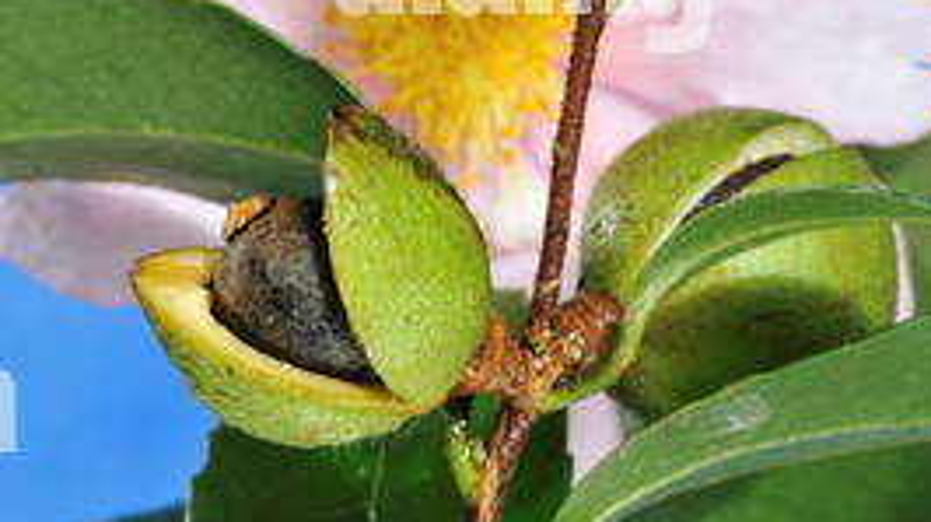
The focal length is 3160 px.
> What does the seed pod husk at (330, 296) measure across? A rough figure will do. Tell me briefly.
Maybe 2 centimetres.
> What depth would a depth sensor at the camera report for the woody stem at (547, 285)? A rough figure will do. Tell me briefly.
19 centimetres, roughly.
